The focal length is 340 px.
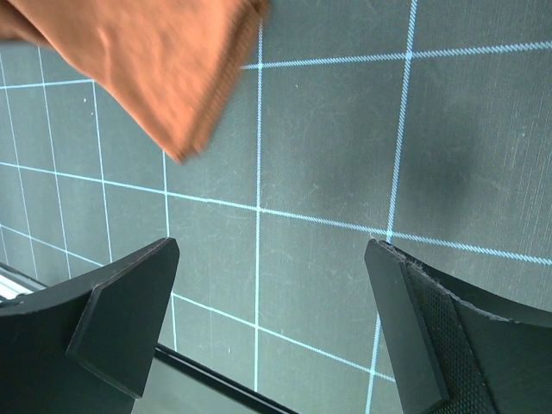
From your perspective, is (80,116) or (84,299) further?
(80,116)

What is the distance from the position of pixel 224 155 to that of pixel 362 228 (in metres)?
0.127

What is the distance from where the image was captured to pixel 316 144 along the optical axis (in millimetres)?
235

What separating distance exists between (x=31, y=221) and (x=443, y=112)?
0.559 metres

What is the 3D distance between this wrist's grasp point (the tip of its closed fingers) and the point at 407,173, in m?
0.109

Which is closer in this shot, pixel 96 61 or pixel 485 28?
pixel 485 28

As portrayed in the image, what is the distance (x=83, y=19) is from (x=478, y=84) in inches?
13.09

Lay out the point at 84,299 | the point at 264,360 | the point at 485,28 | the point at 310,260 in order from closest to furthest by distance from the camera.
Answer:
the point at 84,299 → the point at 485,28 → the point at 310,260 → the point at 264,360

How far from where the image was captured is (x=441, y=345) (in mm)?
85

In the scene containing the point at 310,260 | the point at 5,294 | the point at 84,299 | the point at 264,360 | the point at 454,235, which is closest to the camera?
the point at 84,299

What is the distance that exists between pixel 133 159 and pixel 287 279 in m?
0.202

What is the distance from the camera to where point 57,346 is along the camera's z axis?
2.74 inches

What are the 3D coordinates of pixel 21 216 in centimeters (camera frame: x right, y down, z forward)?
(-39.2, 1.5, 51.2)

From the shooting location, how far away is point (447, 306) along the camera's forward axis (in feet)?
0.273

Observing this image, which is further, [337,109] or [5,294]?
[5,294]

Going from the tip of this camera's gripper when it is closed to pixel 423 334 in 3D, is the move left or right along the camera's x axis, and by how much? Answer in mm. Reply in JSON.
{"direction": "right", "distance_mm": 44}

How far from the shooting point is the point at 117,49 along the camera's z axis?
30.3 centimetres

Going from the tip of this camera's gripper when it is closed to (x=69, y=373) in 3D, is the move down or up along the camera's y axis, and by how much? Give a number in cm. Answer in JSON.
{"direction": "down", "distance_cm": 1.9}

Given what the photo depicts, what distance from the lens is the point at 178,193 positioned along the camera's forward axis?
0.319m

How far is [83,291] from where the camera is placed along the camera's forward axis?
82mm

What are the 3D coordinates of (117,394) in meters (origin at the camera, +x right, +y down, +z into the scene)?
(-0.046, 0.055, 0.097)

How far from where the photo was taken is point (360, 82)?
0.211m

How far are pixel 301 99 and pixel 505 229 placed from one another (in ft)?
0.488

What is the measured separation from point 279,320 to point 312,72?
0.645 feet

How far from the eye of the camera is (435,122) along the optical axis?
19.4cm

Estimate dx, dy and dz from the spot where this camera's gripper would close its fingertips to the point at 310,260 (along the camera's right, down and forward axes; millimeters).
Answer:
(28, 23, 107)

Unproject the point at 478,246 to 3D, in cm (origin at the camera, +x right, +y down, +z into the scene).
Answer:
(11.7, 2.3, 19.5)
